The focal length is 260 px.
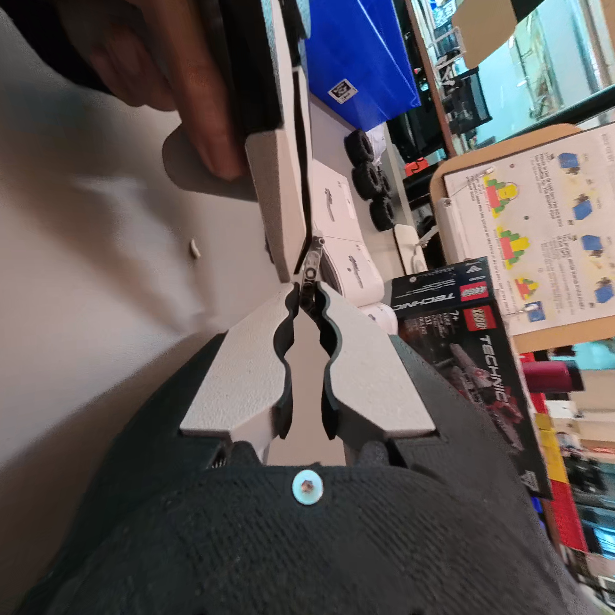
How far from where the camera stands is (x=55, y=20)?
0.338 feet

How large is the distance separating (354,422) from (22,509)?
0.133m

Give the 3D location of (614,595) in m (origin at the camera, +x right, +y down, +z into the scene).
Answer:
(3.406, 3.197, 2.863)

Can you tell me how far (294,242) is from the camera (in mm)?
120

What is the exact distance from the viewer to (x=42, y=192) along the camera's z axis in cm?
12.3

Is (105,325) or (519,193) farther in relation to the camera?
(519,193)

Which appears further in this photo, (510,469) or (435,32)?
(435,32)

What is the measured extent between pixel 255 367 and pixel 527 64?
296.66 inches

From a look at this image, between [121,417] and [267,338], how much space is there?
0.313 feet

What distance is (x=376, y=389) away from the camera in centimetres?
7.4

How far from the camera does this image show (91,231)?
0.441 feet

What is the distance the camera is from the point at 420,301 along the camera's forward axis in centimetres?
38.7

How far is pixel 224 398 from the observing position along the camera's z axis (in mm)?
71

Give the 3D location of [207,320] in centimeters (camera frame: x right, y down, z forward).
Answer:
(-6.7, 0.9, 17.3)

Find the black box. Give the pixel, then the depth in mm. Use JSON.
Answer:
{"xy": [466, 332], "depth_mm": 341}

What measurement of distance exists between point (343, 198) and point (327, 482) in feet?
1.217

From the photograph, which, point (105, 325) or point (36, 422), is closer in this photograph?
point (36, 422)

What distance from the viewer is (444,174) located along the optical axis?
43.0 cm

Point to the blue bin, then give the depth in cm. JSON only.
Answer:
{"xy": [352, 50], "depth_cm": 30.6}
